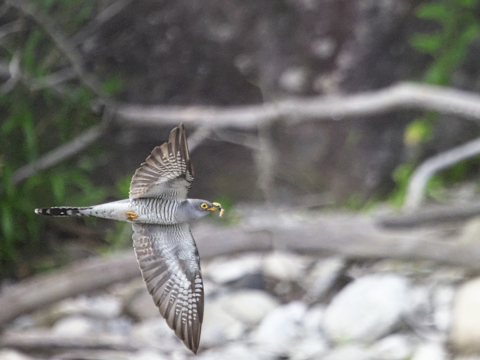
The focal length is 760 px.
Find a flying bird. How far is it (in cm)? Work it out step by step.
Position in the image: (163, 233)
Opposite edges: (148, 156), (194, 352)
Apparent size = √((194 − 148)² + (352 − 156)²) = 201 px
True size ≈ 34.0 cm
Distance from the camera = focal length × true size ÷ apparent size = 760 × 34.0 ÷ 201 = 128.6 cm
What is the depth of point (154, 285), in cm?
132.9
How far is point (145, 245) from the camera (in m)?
1.302
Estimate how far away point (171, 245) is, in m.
1.318
